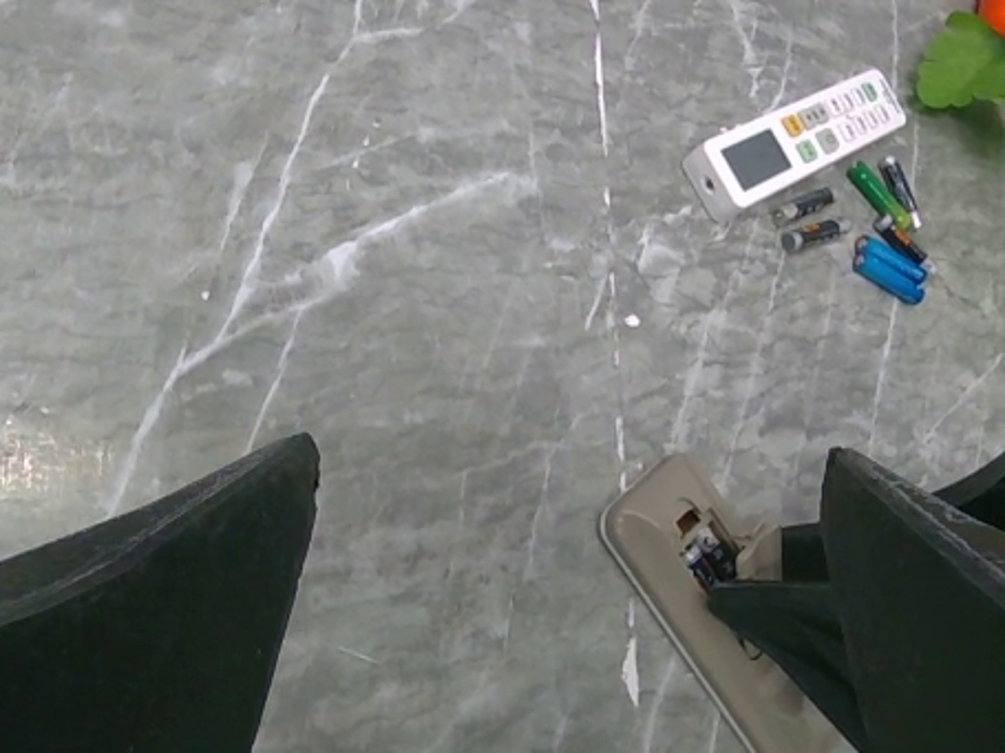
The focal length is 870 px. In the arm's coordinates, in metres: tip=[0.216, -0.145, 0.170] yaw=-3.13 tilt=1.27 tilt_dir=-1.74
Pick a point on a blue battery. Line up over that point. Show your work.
Blue battery: pixel (873, 268)
Going straight down, the gripper lands at: (326, 554)
Gap right in the image ≈ 0.251 m
Gap up in the image ≈ 0.161 m
Image right, in the arm's axes = (cos(yaw), sin(yaw)) = (cos(-3.13), sin(-3.13)) = (-1.000, -0.012)
Image up, in the arm's axes = (-sin(yaw), cos(yaw)) = (0.012, -1.000)
Move = gap right × image right + gap up × image up = 0.251 × (-1.000, -0.012) + 0.161 × (0.012, -1.000) = (-0.249, -0.164) m
Goal = tip + move = (0.216, -0.145) + (-0.249, -0.164) = (-0.033, -0.309) m
Length of the move = √((-0.249)² + (-0.164)²) = 0.298 m
Lined up before the move (within 0.02 m)? 0.298 ≥ 0.02, so no
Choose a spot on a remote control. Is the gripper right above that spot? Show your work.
Remote control: pixel (774, 151)
Going straight down, the gripper lands at: (326, 554)
Gap right in the image ≈ 0.176 m
Gap up in the image ≈ 0.198 m
Image right, in the arm's axes = (cos(yaw), sin(yaw)) = (cos(-3.13), sin(-3.13)) = (-1.000, -0.012)
Image up, in the arm's axes = (-sin(yaw), cos(yaw)) = (0.012, -1.000)
Move = gap right × image right + gap up × image up = 0.176 × (-1.000, -0.012) + 0.198 × (0.012, -1.000) = (-0.174, -0.200) m
Goal = tip + move = (0.216, -0.145) + (-0.174, -0.200) = (0.042, -0.345) m
Length of the move = √((-0.174)² + (-0.200)²) = 0.265 m
Lined up (within 0.02 m)? 0.265 ≥ 0.02, so no
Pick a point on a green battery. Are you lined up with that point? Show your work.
Green battery: pixel (862, 177)
Going straight down, the gripper lands at: (326, 554)
Gap right in the image ≈ 0.248 m
Gap up in the image ≈ 0.213 m
Image right, in the arm's axes = (cos(yaw), sin(yaw)) = (cos(-3.13), sin(-3.13)) = (-1.000, -0.012)
Image up, in the arm's axes = (-sin(yaw), cos(yaw)) = (0.012, -1.000)
Move = gap right × image right + gap up × image up = 0.248 × (-1.000, -0.012) + 0.213 × (0.012, -1.000) = (-0.245, -0.216) m
Goal = tip + move = (0.216, -0.145) + (-0.245, -0.216) = (-0.029, -0.361) m
Length of the move = √((-0.245)² + (-0.216)²) = 0.327 m
Lined up (within 0.02 m)? 0.327 ≥ 0.02, so no
